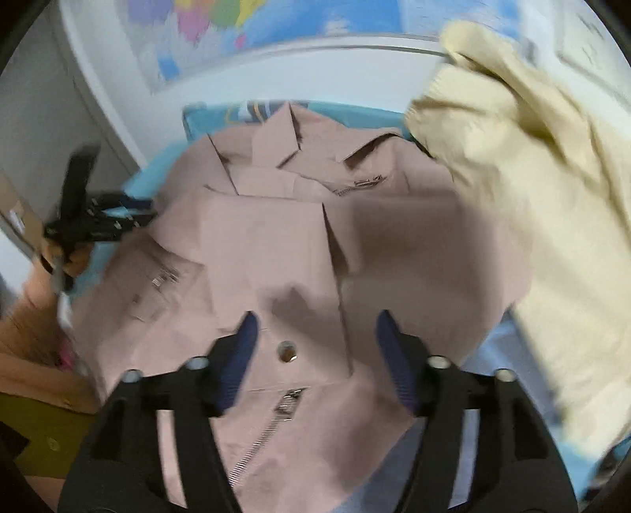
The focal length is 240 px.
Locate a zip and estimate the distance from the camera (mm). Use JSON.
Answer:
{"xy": [288, 403], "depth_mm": 149}

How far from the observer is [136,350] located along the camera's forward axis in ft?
0.652

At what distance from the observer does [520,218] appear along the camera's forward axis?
12.4 centimetres

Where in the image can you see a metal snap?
(287, 351)

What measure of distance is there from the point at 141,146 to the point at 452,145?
1461mm

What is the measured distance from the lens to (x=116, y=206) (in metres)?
0.253

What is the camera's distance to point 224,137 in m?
0.331

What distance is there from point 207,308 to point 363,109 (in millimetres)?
317

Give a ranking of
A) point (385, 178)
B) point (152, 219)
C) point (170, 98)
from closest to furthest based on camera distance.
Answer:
point (385, 178) → point (152, 219) → point (170, 98)

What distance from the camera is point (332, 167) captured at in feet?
0.889

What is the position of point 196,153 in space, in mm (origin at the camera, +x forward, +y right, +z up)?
(314, -179, 155)

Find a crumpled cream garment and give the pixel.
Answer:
(532, 197)

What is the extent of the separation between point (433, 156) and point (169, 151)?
597mm

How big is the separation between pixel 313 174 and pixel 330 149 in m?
0.054

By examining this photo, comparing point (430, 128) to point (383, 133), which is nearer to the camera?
point (430, 128)

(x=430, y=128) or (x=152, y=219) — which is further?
(x=152, y=219)

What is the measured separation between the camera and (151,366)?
18.3 cm

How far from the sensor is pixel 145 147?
98.2 centimetres

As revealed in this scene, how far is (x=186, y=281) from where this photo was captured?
0.763 ft

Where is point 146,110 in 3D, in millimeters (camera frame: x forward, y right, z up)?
(650, -660, 567)
